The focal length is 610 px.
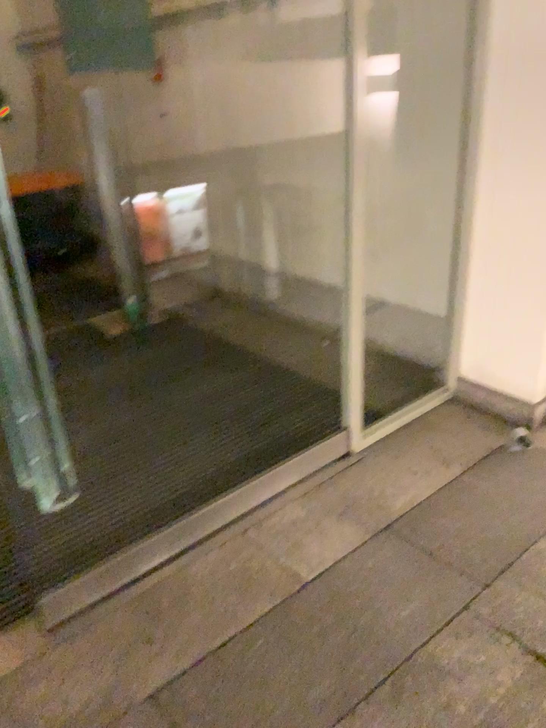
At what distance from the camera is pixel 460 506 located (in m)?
2.07

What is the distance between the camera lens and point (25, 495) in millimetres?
2256

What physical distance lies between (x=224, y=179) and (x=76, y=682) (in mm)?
2983

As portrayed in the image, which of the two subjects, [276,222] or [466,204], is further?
[276,222]

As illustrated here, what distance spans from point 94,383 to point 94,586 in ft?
4.77

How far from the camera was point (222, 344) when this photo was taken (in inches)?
136

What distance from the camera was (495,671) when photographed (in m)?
1.50

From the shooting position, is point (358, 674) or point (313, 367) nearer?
point (358, 674)

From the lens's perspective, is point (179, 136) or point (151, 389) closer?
point (151, 389)

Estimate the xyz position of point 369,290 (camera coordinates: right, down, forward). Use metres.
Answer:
(0.50, -0.33, 3.09)

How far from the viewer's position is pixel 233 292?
4.09 meters

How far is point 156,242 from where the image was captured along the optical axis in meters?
4.28

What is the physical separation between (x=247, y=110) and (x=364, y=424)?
75.4 inches

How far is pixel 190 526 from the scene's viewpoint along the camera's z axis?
6.28 feet

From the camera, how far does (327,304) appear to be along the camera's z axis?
11.3 ft

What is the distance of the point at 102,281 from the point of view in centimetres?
460

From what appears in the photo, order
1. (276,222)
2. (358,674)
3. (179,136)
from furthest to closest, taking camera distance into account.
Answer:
1. (179,136)
2. (276,222)
3. (358,674)

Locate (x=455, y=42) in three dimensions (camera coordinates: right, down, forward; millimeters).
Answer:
(747, -1278, 2484)

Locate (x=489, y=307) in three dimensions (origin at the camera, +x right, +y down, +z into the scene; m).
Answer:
(0.91, -0.21, 2.56)

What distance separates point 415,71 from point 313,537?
6.53 ft

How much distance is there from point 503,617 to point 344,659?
458 millimetres

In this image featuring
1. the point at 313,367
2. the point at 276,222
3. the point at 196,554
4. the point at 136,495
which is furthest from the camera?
the point at 276,222

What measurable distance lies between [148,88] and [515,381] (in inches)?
113
